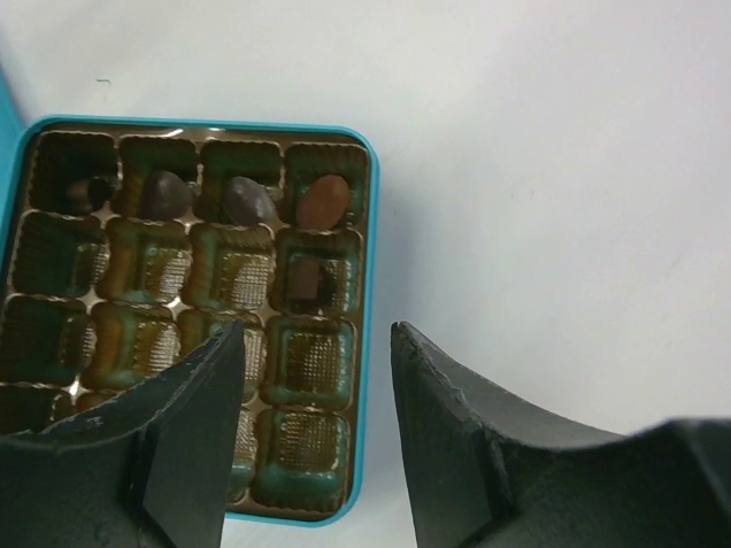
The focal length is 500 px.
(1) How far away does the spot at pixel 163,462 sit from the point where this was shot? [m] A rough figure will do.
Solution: Approximately 0.07 metres.
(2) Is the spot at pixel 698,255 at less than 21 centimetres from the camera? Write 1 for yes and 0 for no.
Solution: 0
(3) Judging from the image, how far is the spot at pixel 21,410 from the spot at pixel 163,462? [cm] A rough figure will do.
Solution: Approximately 21 centimetres.
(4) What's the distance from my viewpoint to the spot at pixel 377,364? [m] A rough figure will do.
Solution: Approximately 0.28 metres.
